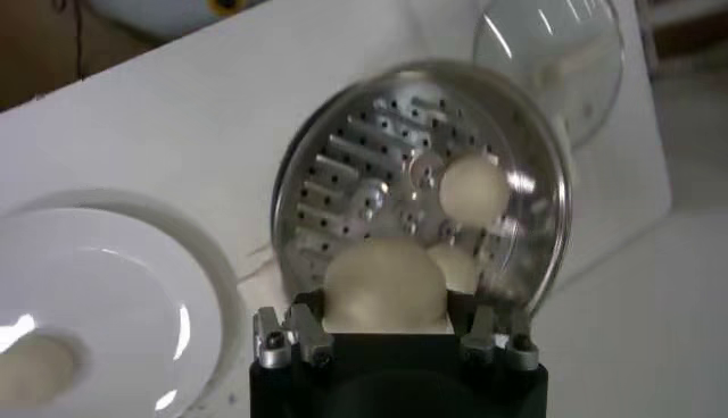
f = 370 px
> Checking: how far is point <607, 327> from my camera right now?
approximately 56.1 cm
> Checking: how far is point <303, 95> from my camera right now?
approximately 49.1 cm
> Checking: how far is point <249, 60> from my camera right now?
approximately 46.6 cm
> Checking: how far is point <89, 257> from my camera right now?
approximately 44.7 cm
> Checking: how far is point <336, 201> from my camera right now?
approximately 37.9 cm
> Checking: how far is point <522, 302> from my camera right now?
approximately 39.0 cm
